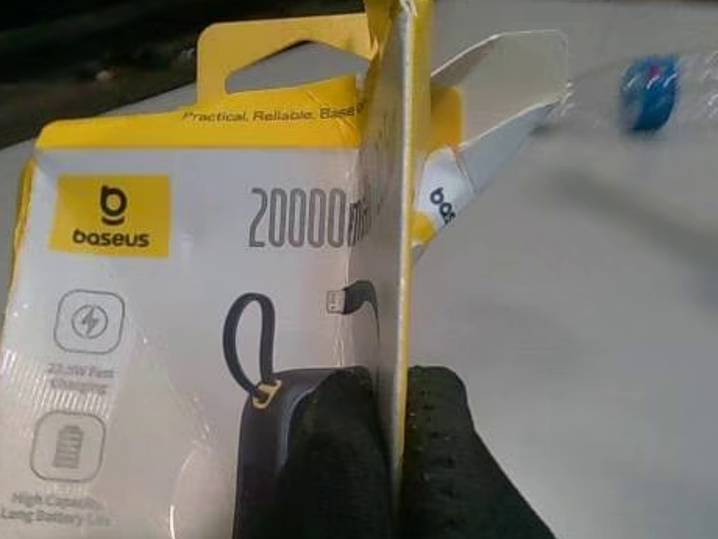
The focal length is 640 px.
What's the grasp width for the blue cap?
1.5 inches

